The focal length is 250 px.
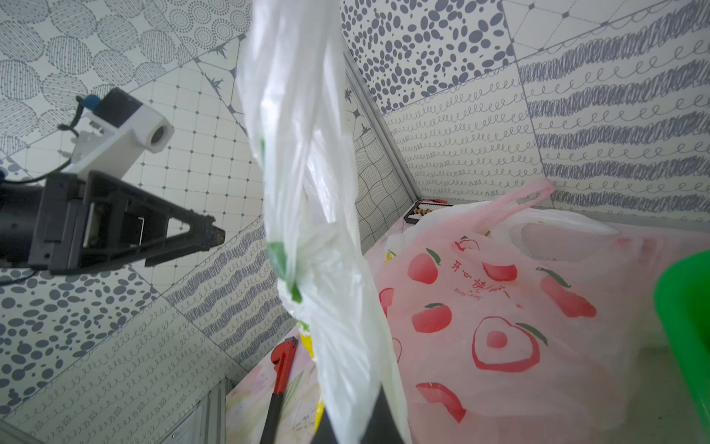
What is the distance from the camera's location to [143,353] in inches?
21.78

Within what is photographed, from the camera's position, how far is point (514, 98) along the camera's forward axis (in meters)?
0.424

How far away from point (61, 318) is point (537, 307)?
2.643 feet

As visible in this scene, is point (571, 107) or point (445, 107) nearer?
point (571, 107)

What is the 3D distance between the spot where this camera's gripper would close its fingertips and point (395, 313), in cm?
29.6

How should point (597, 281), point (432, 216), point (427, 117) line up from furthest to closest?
point (427, 117), point (432, 216), point (597, 281)

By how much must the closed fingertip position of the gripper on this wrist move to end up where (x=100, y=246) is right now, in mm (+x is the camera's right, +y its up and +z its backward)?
(-171, 32, -73)

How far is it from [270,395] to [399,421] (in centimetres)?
55.1

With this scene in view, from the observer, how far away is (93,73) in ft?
1.519

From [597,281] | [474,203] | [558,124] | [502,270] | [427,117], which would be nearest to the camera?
[597,281]

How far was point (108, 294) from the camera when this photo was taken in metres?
0.513

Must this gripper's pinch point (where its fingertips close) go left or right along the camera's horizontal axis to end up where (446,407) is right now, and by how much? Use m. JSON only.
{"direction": "right", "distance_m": 0.096}

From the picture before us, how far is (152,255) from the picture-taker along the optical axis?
0.181 meters

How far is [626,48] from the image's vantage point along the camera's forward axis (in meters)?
0.297

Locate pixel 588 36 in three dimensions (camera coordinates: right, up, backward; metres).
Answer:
(0.301, 0.213, -0.315)

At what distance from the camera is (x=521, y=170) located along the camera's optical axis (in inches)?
19.44

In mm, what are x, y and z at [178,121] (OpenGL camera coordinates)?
(-370, 189, -530)

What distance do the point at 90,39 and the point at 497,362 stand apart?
798 mm

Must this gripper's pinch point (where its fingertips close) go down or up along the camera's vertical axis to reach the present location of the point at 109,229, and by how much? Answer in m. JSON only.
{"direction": "up", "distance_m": 0.042}

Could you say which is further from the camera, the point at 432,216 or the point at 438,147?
the point at 438,147

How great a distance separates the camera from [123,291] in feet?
1.715

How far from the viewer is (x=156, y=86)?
0.506 metres

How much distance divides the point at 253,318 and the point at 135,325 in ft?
0.788

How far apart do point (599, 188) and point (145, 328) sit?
3.010 feet

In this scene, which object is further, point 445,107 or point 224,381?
point 224,381

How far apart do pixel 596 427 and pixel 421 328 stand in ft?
0.550

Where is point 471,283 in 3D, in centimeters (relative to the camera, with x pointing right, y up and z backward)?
(17.9, -9.2, -37.0)
